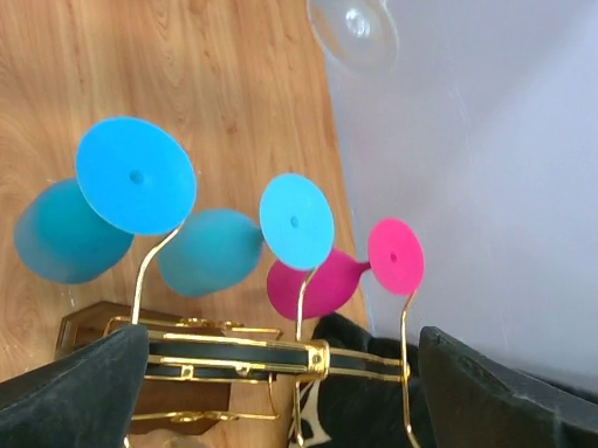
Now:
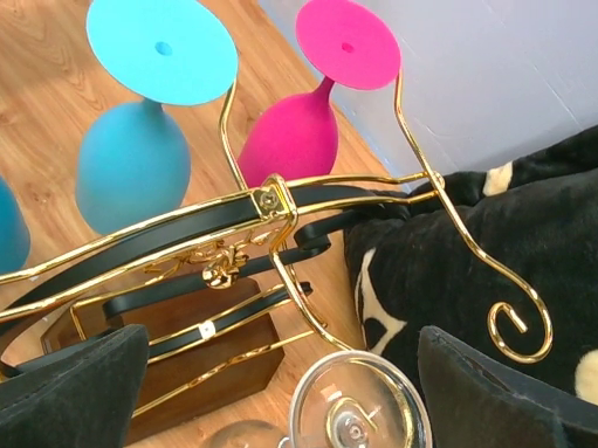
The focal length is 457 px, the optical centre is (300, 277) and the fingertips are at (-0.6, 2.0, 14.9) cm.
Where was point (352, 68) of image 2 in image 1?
[390, 273]
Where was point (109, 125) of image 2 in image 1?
[225, 224]
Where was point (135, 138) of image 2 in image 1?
[236, 246]
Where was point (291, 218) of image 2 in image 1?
[323, 372]
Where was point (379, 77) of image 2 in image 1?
[403, 287]
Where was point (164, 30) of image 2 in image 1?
[299, 209]
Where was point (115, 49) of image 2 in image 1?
[270, 214]
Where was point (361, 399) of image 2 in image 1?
out of view
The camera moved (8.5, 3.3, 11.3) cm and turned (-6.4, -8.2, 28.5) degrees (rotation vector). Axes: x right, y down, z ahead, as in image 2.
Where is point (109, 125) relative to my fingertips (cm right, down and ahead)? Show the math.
Match in image 1: (225, 224)
Lens distortion: small
Corrected for the turn = (225, 224) rotated by (6.4, 8.2, -28.5) degrees = (259, 201)
Parallax in x = 259 - 109 = 150 px
Pixels from centre = 259 - 300 = -41 px
Depth = (focal length * move right - pixels from centre * move ahead) / parallax = (457 * 8.5 - (-41) * 11.3) / 150 = (3884.5 - (-463.3)) / 150 = 4347.8 / 150 = 29.0 cm
Right of the camera ≈ -12.2 cm
Down from the camera ≈ -9.7 cm
Offset = (right, down, depth) - fingertips = (-12.2, -9.7, 29.0) - (-0.6, 2.0, 14.9) = (-11.6, -11.7, 14.1) cm
Would closing now pinch that exact spot? no
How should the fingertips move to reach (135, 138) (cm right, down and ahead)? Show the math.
Match in image 1: (236, 246)
Lens distortion: small
Corrected for the turn = (236, 246) rotated by (6.4, 8.2, -28.5) degrees = (279, 215)
Parallax in x = 279 - 135 = 144 px
Pixels from centre = 279 - 300 = -21 px
Depth = (focal length * move right - pixels from centre * move ahead) / parallax = (457 * 8.5 - (-21) * 11.3) / 144 = (3884.5 - (-237.3)) / 144 = 4121.8 / 144 = 28.6 cm
Right of the camera ≈ -10.5 cm
Down from the camera ≈ -8.8 cm
Offset = (right, down, depth) - fingertips = (-10.5, -8.8, 28.6) - (-0.6, 2.0, 14.9) = (-9.9, -10.8, 13.7) cm
Would closing now pinch that exact spot? no
